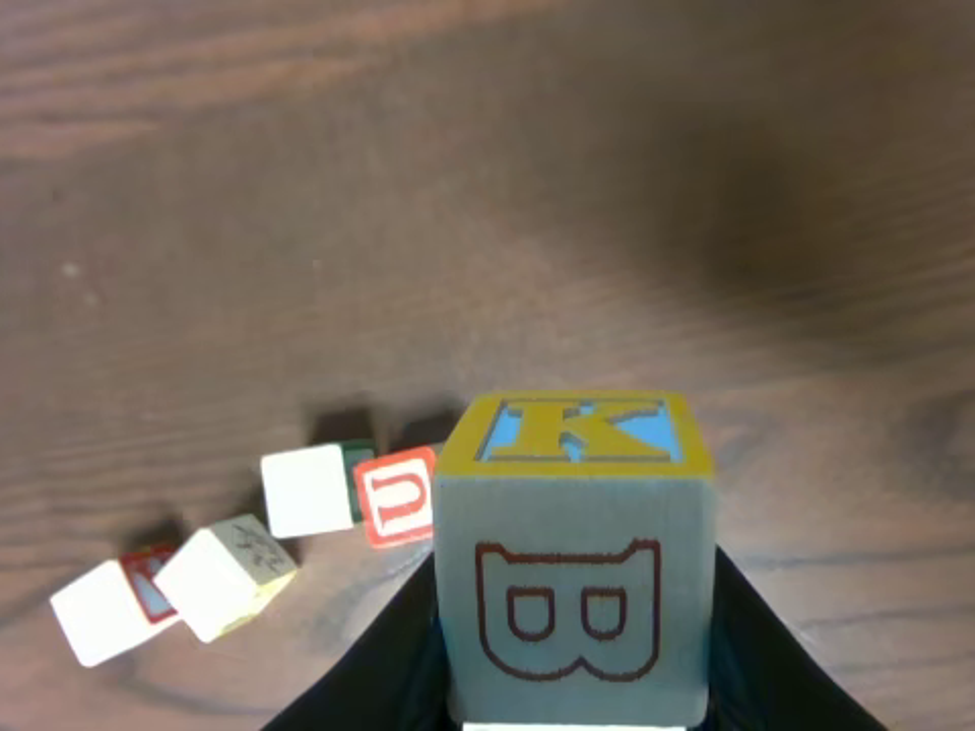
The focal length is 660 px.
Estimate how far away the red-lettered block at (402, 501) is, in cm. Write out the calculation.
Physical size ≈ 3.0 cm
Endpoints: (392, 455), (411, 541)
Size in pixels = √((411 - 392)² + (541 - 455)²) = 88 px
Distance from the camera = focal length × physical size / size in pixels = 660 × 3.0 / 88 = 22.5 cm
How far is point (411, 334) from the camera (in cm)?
26.3
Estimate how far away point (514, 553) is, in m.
0.073
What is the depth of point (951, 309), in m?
0.235
